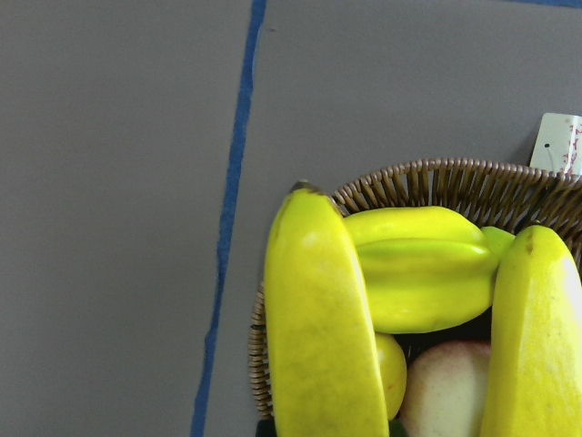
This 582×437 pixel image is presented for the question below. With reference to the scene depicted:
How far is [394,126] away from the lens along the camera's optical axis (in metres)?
0.276

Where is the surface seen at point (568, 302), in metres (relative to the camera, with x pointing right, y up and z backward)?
(0.123, -0.038, -0.186)

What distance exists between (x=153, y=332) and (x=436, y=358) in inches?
7.82

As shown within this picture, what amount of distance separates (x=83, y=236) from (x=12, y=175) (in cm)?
7.3

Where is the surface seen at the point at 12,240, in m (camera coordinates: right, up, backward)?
(-0.214, -0.018, -0.321)

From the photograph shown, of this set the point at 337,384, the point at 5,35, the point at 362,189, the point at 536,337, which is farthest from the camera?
the point at 5,35

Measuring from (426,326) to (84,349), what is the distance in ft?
0.834

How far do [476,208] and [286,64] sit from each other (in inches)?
6.00

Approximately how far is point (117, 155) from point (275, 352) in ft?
0.746

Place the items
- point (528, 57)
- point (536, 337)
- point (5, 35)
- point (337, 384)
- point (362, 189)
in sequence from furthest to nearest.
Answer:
point (5, 35)
point (528, 57)
point (362, 189)
point (536, 337)
point (337, 384)

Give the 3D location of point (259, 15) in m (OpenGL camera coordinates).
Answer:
(-0.022, 0.136, -0.283)

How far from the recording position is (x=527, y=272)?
0.639 feet

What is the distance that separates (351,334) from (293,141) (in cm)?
18.2

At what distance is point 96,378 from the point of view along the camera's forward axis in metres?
0.320

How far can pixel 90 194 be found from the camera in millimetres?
309

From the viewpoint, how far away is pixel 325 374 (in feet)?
0.407

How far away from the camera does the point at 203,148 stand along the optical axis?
29.5cm

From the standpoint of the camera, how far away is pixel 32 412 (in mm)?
330

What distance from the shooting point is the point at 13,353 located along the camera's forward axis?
328 millimetres

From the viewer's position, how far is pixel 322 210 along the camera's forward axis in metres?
0.142

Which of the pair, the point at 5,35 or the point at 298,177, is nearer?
the point at 298,177

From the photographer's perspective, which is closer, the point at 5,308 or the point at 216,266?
the point at 216,266

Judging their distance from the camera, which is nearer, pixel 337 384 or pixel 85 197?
pixel 337 384
